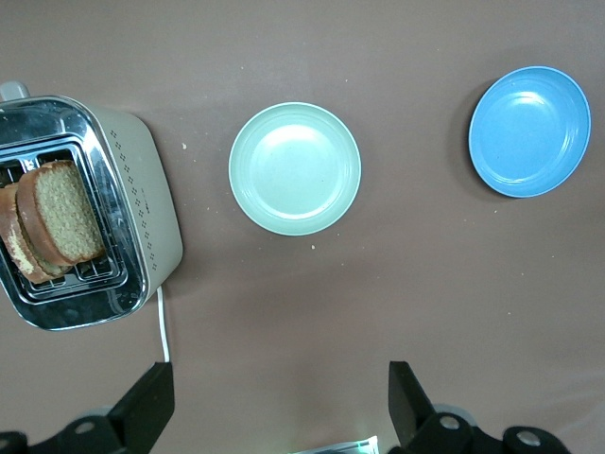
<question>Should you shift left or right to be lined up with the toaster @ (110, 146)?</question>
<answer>left</answer>
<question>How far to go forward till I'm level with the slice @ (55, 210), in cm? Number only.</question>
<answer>19.9</answer>
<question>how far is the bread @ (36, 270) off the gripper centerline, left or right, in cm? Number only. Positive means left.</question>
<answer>25.5</answer>
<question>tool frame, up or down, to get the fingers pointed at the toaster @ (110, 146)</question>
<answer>up</answer>
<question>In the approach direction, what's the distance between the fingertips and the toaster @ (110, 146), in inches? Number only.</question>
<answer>9.2</answer>
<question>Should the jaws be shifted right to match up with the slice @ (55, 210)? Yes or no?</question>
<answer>no</answer>
